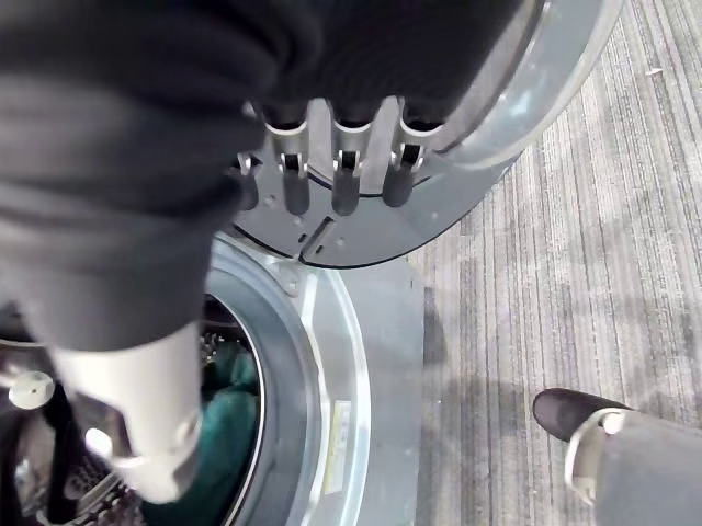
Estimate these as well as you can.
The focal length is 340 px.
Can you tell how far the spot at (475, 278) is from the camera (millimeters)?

Approx. 562 millimeters.

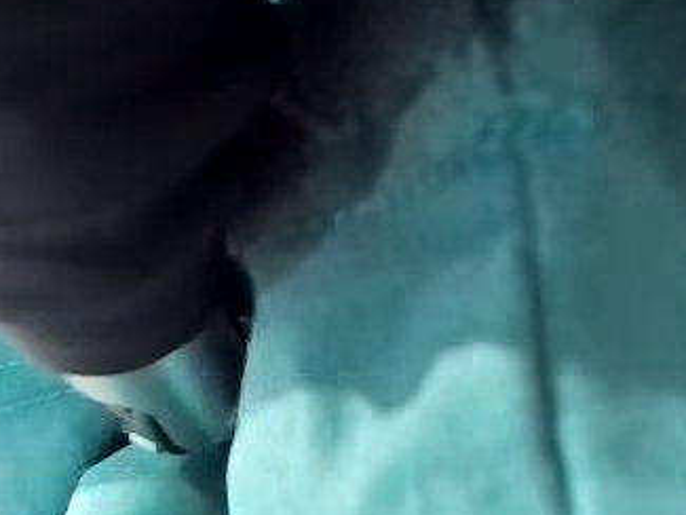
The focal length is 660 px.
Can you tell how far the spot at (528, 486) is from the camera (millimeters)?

Approx. 81 millimeters.

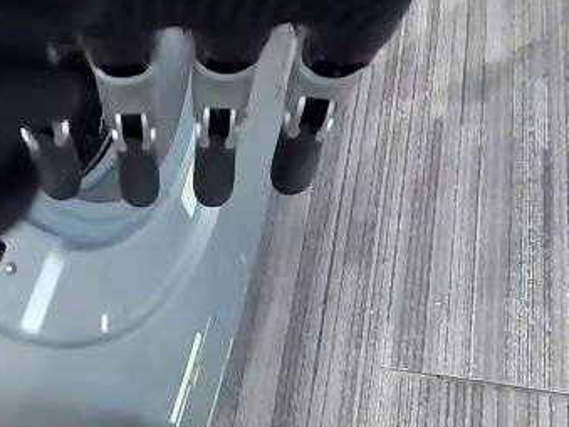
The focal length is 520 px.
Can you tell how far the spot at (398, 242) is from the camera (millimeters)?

Approx. 626 millimeters.

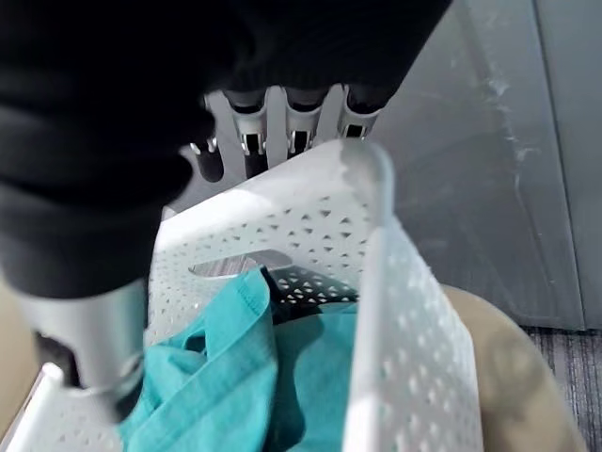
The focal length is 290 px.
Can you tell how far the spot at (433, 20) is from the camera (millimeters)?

Approx. 67 millimeters.

